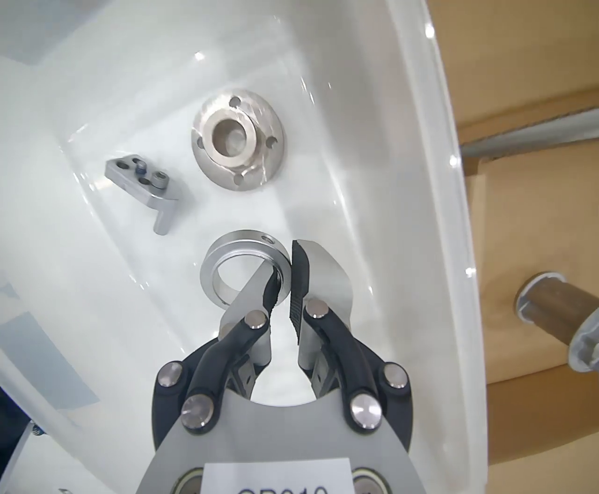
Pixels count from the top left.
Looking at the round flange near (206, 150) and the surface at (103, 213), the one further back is the surface at (103, 213).
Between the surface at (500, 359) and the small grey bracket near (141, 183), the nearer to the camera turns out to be the small grey bracket near (141, 183).
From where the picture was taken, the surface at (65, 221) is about 6.6 inches away.
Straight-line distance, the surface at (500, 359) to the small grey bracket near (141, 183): 12.4 inches.
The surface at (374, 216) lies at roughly 6.2 inches from the camera.
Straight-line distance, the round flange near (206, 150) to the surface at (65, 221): 5.3 inches.
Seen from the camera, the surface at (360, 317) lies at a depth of 7.2 inches.
